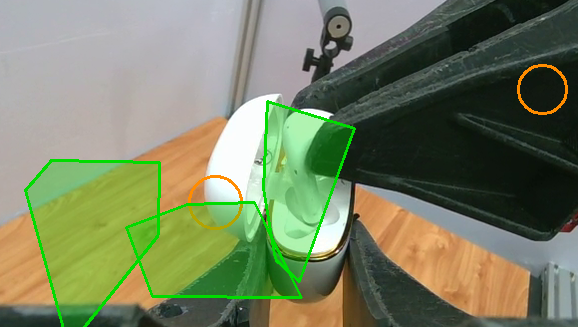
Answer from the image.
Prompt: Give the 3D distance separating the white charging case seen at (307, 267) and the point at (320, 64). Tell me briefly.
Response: roughly 0.440 m

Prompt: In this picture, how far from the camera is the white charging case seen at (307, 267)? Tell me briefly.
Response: It's 0.107 m away.

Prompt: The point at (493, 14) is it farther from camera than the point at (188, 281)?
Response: nope

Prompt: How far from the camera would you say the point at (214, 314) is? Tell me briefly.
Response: That's 0.073 m.

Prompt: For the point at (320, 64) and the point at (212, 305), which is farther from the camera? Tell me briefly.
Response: That would be the point at (320, 64).

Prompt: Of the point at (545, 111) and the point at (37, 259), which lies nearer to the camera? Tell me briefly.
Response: The point at (545, 111) is the nearer one.

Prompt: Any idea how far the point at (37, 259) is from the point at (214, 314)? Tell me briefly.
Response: About 0.592 m, straight-line.

